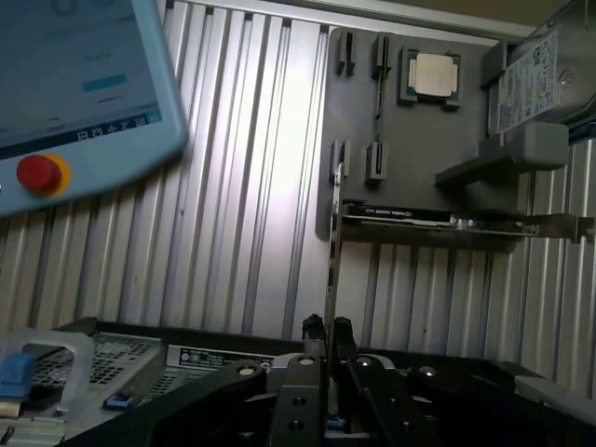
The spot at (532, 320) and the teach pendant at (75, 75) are 499 mm apart.
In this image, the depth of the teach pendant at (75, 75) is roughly 323 mm.
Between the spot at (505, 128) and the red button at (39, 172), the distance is 411 mm.
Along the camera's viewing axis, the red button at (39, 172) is 298 mm out.
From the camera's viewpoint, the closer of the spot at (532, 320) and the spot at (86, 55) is the spot at (86, 55).
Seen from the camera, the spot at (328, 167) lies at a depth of 365 mm.
